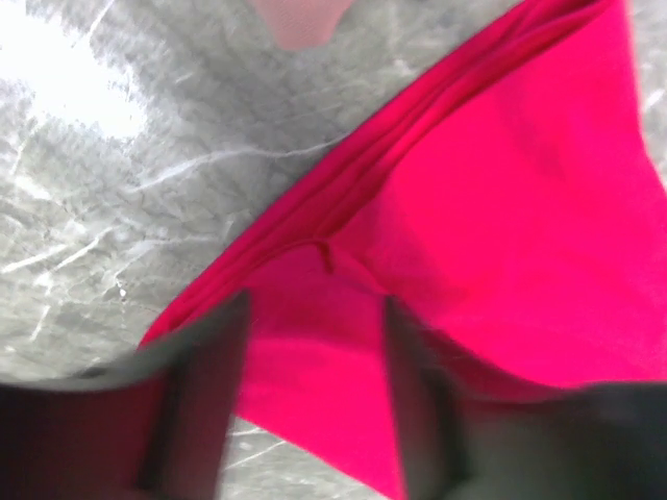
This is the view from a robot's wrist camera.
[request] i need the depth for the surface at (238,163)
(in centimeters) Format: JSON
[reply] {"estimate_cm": 14.2}
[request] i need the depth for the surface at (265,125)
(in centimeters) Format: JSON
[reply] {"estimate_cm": 13.8}
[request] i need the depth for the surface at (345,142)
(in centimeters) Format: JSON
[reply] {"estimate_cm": 14.6}
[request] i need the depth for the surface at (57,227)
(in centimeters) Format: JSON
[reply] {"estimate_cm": 14.1}
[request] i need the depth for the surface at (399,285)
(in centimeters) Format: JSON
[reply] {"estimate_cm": 18.3}
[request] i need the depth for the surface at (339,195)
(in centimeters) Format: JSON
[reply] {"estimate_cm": 15.5}
